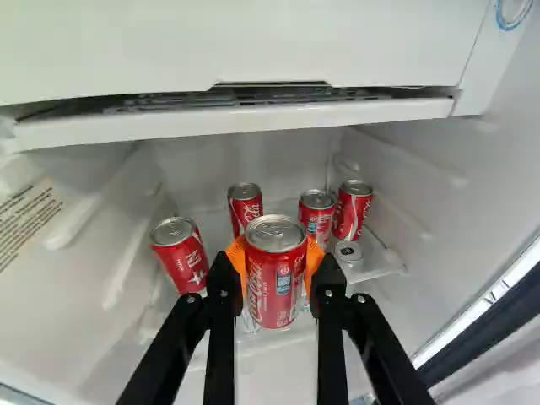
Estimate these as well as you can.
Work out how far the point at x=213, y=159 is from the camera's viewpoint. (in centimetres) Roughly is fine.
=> 43 cm
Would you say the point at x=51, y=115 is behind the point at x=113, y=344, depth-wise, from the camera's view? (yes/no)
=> no
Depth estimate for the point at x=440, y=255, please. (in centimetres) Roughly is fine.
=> 27 cm
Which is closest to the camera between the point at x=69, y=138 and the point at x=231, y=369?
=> the point at x=231, y=369
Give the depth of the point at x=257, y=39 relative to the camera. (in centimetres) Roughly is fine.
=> 12 cm
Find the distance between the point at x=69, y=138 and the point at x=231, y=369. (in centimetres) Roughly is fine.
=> 17 cm
